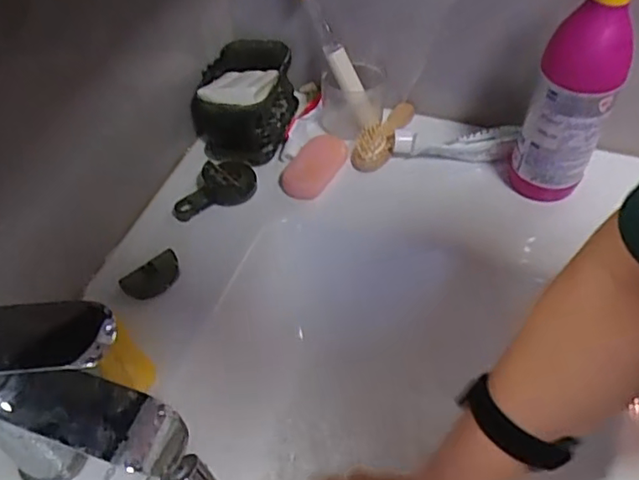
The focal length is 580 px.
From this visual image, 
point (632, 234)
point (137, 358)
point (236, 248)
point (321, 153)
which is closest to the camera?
point (632, 234)

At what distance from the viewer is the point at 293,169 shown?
633mm

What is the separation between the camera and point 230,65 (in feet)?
2.232

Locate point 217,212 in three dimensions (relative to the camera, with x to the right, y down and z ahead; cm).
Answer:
(-10.6, -2.8, 60.4)

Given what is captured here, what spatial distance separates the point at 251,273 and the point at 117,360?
156 mm

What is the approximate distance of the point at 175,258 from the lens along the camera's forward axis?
55.2 centimetres

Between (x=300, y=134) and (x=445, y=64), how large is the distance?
184 millimetres

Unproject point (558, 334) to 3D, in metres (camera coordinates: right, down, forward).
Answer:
(0.140, 0.055, 0.337)

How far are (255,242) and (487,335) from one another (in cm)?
24.0

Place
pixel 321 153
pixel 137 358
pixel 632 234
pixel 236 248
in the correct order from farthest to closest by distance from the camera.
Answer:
pixel 321 153 > pixel 236 248 > pixel 137 358 > pixel 632 234

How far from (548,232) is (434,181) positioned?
13.3cm

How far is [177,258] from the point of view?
1.820 feet

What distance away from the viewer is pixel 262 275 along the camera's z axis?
572 millimetres

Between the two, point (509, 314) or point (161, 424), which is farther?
point (509, 314)

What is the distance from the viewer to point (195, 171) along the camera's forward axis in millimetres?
644

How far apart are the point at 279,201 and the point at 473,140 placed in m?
0.220

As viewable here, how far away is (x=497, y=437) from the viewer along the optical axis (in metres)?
0.383

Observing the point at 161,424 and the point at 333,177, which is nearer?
the point at 161,424

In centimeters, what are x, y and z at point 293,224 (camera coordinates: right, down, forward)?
(-2.7, -1.6, 60.1)

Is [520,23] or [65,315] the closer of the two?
[65,315]

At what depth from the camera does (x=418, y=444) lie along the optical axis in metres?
0.523

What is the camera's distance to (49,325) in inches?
12.88

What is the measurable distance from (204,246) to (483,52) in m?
0.374
